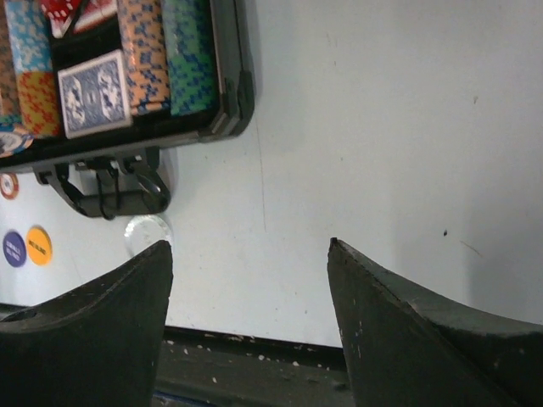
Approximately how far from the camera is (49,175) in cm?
34.8

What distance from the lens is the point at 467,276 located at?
0.803ft

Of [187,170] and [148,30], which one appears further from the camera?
[187,170]

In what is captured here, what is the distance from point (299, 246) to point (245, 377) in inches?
5.36

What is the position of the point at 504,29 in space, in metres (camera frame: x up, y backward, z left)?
(0.102, -0.220, -0.136)

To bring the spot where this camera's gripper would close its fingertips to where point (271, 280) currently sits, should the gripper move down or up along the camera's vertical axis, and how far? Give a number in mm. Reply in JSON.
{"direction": "down", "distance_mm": 46}

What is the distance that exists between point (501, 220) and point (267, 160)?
0.164m

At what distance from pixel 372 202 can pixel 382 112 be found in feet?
0.205

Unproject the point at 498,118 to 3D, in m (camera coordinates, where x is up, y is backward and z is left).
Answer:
(0.051, -0.227, -0.136)

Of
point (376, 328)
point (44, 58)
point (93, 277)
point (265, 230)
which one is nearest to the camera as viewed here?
point (376, 328)

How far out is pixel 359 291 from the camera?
10.6 cm

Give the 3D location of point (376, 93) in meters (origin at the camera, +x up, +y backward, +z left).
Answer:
(0.075, -0.254, -0.071)

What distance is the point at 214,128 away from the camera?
25.4 centimetres

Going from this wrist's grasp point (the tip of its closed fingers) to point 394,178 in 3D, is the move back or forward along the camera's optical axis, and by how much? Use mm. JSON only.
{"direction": "forward", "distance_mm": 107}

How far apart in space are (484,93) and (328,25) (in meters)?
0.112

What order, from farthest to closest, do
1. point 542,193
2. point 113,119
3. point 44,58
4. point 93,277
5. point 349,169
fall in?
point 93,277 > point 44,58 > point 113,119 > point 349,169 > point 542,193

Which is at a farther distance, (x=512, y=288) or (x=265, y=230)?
(x=265, y=230)

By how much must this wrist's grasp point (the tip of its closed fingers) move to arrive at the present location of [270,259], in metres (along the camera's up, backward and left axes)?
(-0.029, -0.155, -0.008)

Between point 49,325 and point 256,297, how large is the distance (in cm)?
26.1

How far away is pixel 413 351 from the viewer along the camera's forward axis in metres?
0.072

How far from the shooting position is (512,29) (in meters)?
0.219

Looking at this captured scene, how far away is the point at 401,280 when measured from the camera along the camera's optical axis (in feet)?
0.337

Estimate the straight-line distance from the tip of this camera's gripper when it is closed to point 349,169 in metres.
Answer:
0.142

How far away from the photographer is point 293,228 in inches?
11.49

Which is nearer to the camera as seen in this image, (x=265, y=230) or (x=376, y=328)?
(x=376, y=328)

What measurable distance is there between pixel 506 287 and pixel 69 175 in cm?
41.6

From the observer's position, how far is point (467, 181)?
23.8 cm
